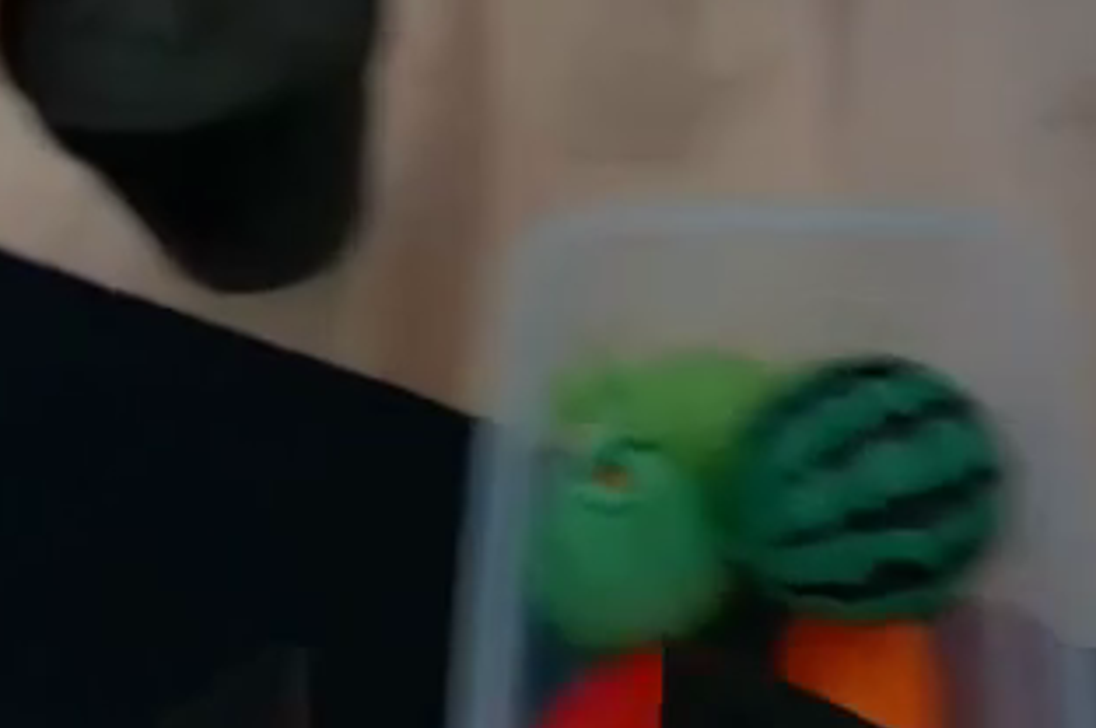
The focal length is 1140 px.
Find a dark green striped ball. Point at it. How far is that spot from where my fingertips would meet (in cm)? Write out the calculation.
Where the fingertips would meet: at (494, 702), depth ≈ 11.0 cm
Dark green striped ball: at (866, 481), depth ≈ 23.8 cm
Ahead = object depth - fingertip depth = 23.8 - 11.0 = 12.8 cm
Right of the fingertips ≈ 9.0 cm
Down from the fingertips ≈ -2.4 cm
Total distance = √(ahead² + right² + down²) = √(12.8² + 9.0² + (-2.4)²) = 15.8 cm
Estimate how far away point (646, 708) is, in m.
0.264
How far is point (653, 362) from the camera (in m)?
0.310
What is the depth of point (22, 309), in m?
0.397
